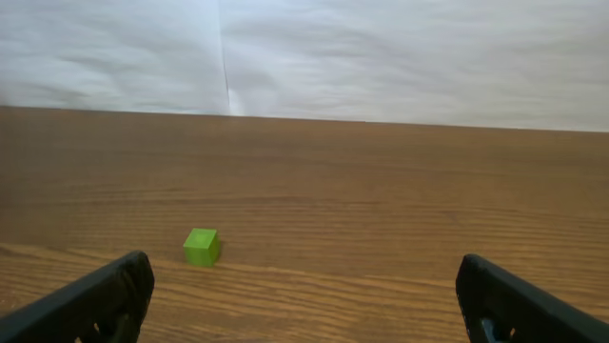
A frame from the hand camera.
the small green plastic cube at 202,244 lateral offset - left: 11 centimetres
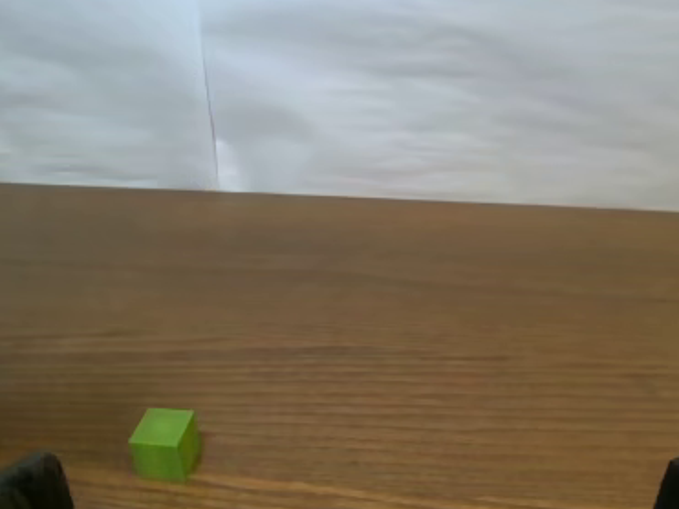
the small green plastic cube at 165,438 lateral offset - left: 11 centimetres
